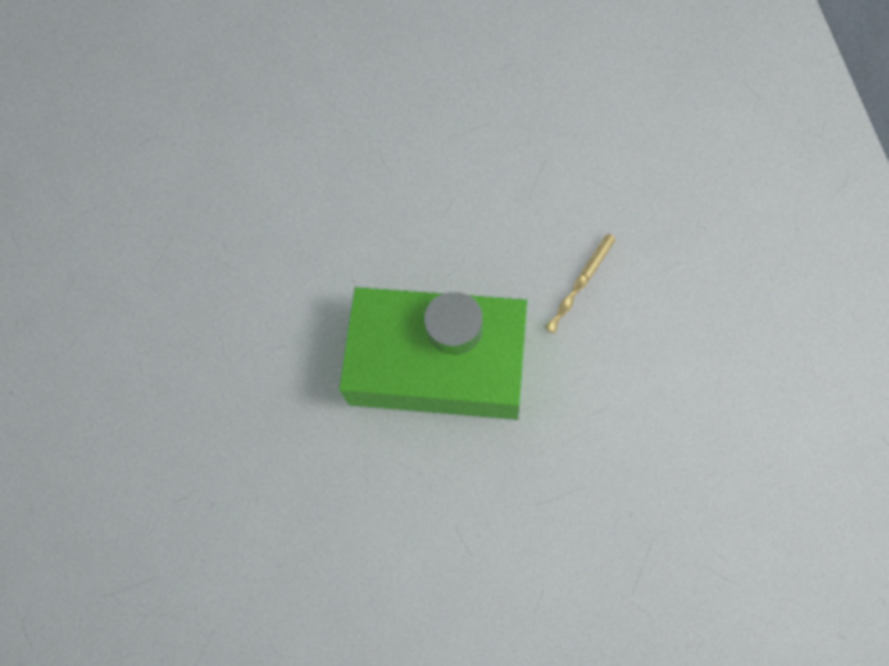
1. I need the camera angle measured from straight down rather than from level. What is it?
about 20 degrees
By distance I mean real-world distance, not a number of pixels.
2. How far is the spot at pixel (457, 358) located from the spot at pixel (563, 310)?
about 7 centimetres
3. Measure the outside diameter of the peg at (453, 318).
about 3 centimetres
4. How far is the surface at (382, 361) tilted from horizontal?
about 0 degrees
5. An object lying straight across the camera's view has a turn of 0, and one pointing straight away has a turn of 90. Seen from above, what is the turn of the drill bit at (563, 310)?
about 56 degrees
